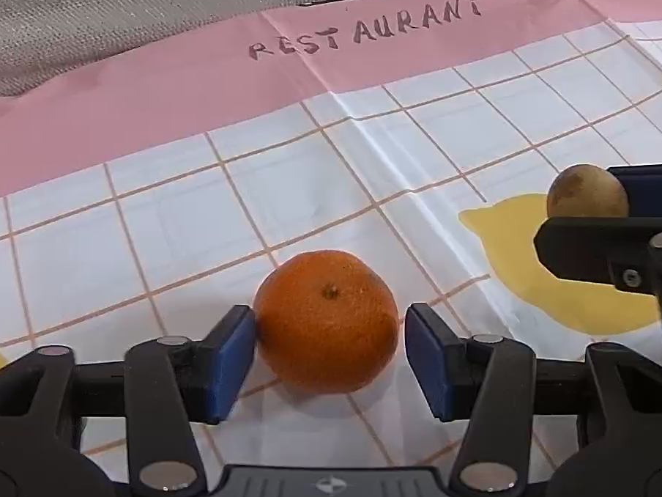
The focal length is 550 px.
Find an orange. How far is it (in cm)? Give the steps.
Position in the image: (325, 314)
Opposite edges: (318, 251), (335, 392)
Apparent size = sqrt((335 - 318)^2 + (392 - 251)^2) = 142 px
True size: about 4.4 cm
Distance = focal length * true size / apparent size = 550 * 4.4 / 142 = 17.0 cm
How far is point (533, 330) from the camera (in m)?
0.19
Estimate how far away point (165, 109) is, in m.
0.25
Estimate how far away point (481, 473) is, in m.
0.06
